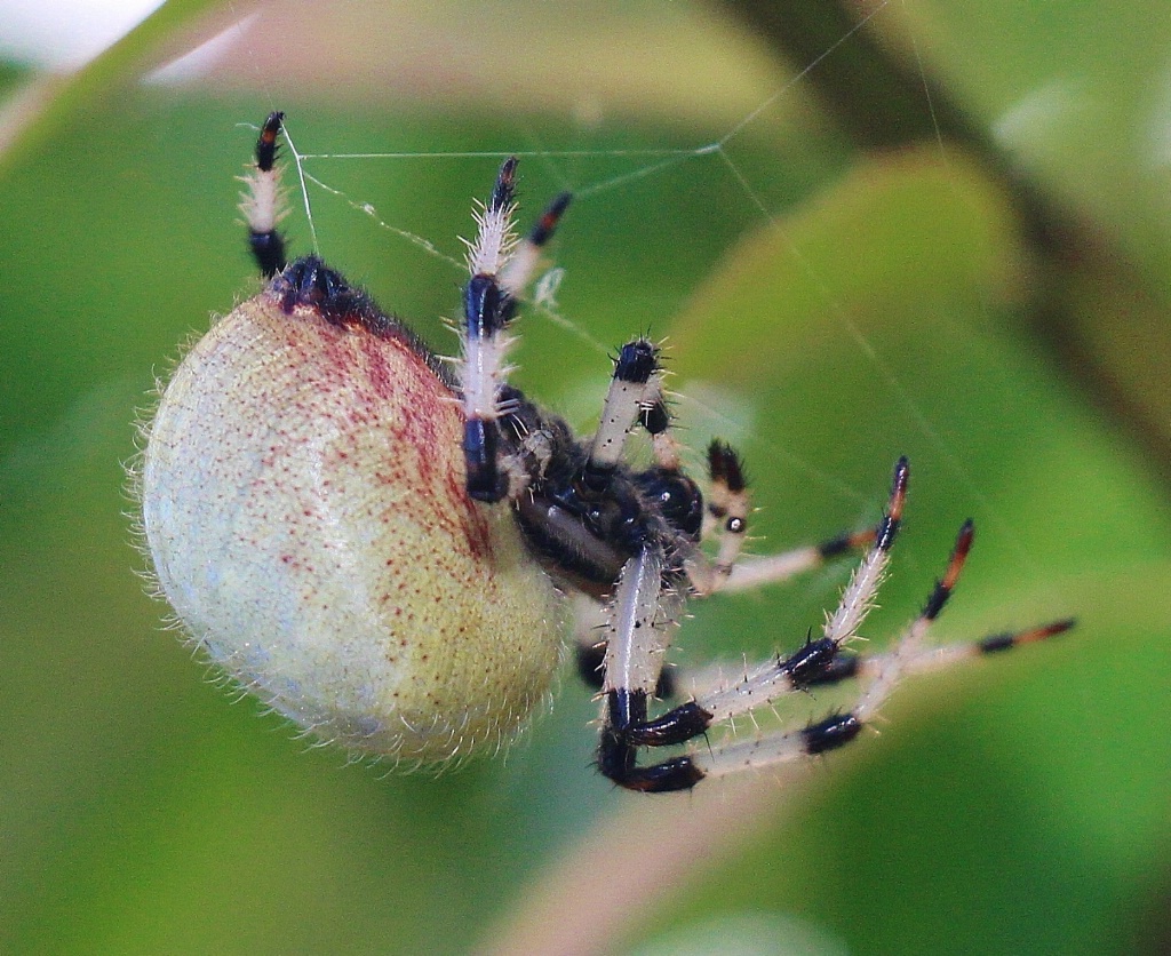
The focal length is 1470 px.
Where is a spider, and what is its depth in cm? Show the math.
Location: (470, 527)
Edges: (160, 400), (1053, 632)
Apparent size = √((1053 - 160)² + (632 - 400)²) = 923 px
Actual size ≈ 3.0 cm
Distance from the camera = focal length × actual size / apparent size = 1470 × 3.0 / 923 = 4.8 cm
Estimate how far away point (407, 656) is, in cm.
4.6
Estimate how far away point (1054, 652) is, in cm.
5.5
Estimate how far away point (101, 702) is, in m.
0.060
